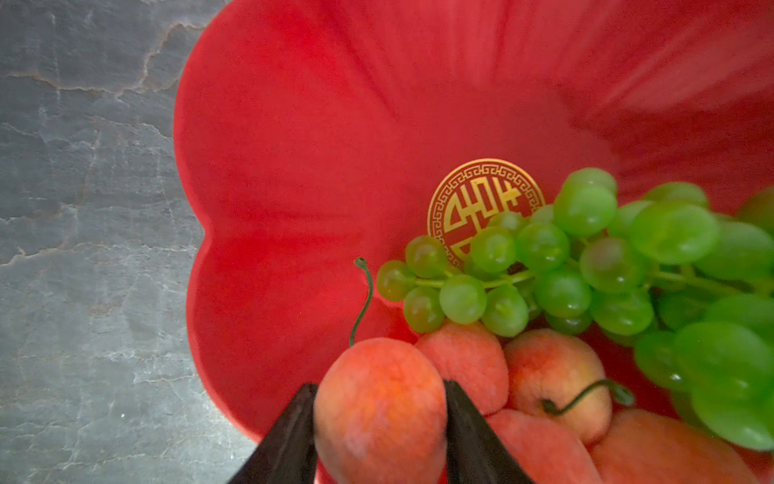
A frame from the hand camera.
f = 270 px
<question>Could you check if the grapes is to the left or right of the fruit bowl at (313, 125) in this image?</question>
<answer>right</answer>
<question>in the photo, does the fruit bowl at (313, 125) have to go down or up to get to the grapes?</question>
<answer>down</answer>
